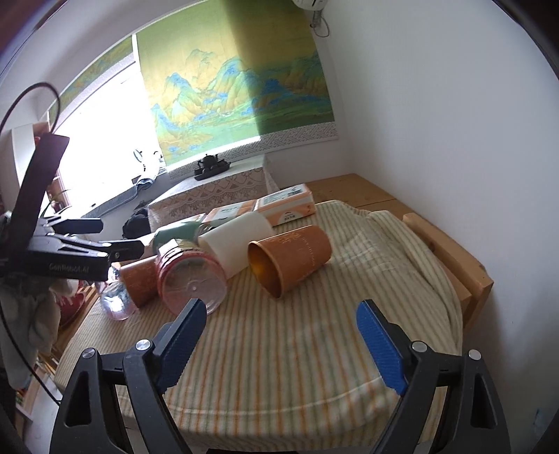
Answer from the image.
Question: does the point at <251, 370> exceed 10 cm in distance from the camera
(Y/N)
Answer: Y

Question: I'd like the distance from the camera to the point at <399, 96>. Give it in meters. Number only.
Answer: 0.750

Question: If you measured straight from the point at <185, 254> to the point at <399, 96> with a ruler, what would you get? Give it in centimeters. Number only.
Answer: 112.4

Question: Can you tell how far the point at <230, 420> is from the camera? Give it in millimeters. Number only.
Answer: 129

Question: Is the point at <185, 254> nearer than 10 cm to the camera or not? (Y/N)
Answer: N

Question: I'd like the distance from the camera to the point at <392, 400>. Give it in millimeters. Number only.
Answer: 111

